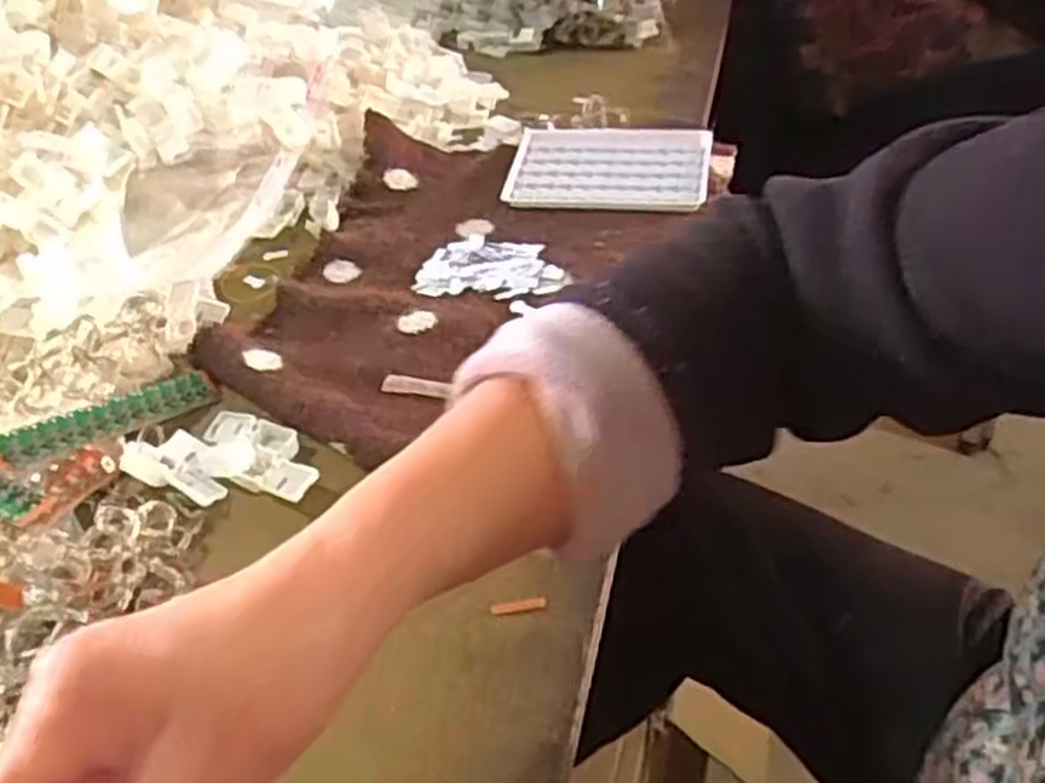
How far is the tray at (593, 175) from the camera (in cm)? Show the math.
Edges: (508, 170), (709, 173)
Real span ≈ 14.0 cm
Span in pixels = sqrt((709 - 508)^2 + (173 - 170)^2) = 201 px
Focal length ≈ 920 px
Depth = focal length * real span / span in pixels = 920 * 14.0 / 201 = 64.1 cm
